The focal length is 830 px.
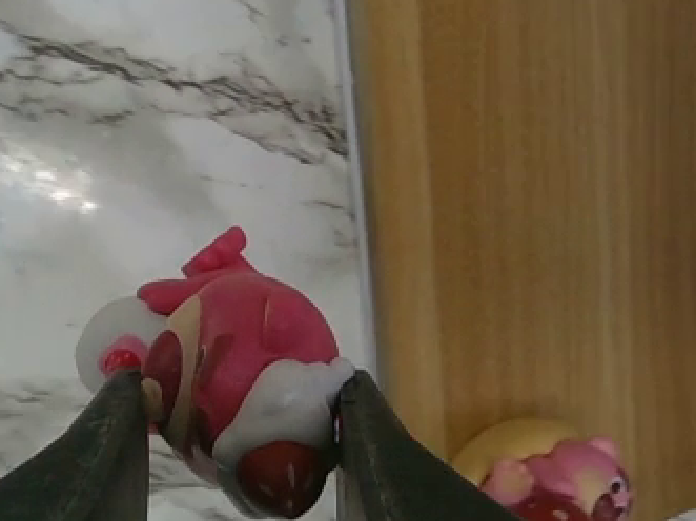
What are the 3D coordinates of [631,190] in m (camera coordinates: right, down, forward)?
(0.107, -0.027, 0.322)

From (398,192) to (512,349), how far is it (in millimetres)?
74

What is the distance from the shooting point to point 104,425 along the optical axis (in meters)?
0.109

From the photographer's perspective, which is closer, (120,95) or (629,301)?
(120,95)

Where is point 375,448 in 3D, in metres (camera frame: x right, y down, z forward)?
(0.003, 0.023, 0.102)

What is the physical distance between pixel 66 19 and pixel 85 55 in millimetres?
11

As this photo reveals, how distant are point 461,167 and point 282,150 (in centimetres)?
6.2

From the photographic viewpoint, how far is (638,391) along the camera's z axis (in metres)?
0.334

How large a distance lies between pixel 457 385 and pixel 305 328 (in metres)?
0.163

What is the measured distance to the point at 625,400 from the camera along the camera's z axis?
331 millimetres

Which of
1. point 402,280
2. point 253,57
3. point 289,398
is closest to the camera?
point 289,398

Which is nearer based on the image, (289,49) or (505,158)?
(289,49)

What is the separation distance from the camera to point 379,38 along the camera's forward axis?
10.30 inches

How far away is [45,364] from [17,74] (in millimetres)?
81

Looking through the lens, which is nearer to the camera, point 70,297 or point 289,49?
point 70,297

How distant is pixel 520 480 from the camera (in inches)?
10.48

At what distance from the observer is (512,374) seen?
0.300 m

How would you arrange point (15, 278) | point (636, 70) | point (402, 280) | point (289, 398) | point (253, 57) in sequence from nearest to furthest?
point (289, 398), point (15, 278), point (253, 57), point (402, 280), point (636, 70)

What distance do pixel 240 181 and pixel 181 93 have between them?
0.105 ft

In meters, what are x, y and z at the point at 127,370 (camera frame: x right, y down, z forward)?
(-0.038, 0.019, 0.141)

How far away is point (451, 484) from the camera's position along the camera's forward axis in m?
0.091

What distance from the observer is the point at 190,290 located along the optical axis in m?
0.151

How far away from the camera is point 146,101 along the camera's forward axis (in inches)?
9.34
